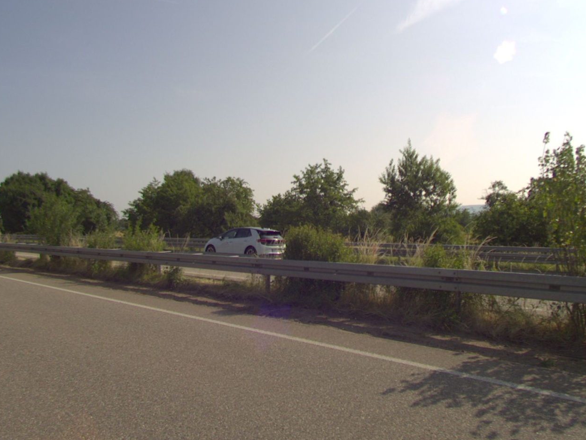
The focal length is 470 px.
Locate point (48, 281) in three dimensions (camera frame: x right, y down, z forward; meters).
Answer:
(-6.48, 1.57, 12.60)

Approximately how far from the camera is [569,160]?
19.1 feet

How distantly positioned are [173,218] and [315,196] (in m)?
17.0

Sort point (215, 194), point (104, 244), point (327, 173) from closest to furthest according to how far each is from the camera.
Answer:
1. point (104, 244)
2. point (327, 173)
3. point (215, 194)

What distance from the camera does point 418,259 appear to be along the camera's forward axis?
738cm

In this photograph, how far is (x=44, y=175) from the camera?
7758 centimetres

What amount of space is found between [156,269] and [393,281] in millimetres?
7106

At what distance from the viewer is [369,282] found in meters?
7.29

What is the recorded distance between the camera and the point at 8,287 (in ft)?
37.8

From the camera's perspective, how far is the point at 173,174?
56024 millimetres

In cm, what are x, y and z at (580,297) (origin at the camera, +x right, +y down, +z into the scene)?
(332, 87, 536)

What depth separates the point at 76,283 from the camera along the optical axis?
12303mm

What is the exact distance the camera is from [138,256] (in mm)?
12097

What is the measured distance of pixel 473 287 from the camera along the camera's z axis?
623 centimetres

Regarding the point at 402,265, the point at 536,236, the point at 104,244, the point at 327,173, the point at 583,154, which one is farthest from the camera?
the point at 327,173

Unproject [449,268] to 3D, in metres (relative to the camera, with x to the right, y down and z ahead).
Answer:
(2.29, 0.68, 6.83)

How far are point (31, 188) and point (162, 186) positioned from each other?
110ft

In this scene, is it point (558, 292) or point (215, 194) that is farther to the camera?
point (215, 194)

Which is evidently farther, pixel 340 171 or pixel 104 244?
pixel 340 171

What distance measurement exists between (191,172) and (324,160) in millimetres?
23984

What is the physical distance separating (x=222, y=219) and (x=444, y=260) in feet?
121

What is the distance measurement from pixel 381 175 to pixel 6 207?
188 ft

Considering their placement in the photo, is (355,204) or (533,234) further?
(355,204)
